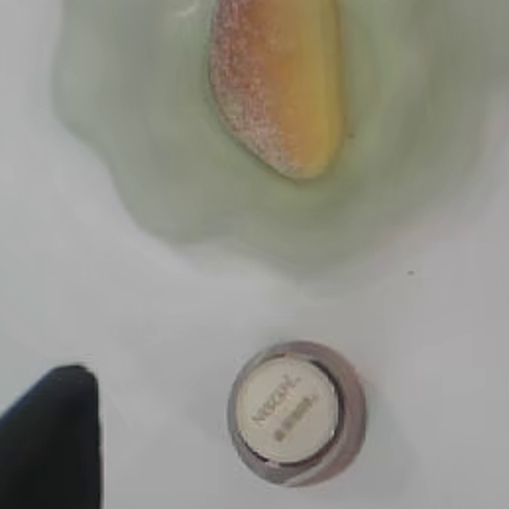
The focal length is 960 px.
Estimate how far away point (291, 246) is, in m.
0.455
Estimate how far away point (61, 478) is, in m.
0.102
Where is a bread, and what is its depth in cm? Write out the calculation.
Pixel: (278, 83)
Edges: (211, 64), (341, 56)
Size in pixels = √((341 - 211)² + (64 - 56)²) = 130 px
Physical size ≈ 6.0 cm
Distance = focal length × physical size / size in pixels = 960 × 6.0 / 130 = 44.3 cm
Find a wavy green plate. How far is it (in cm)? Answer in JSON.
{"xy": [429, 18], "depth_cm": 48.8}
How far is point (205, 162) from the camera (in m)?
0.481
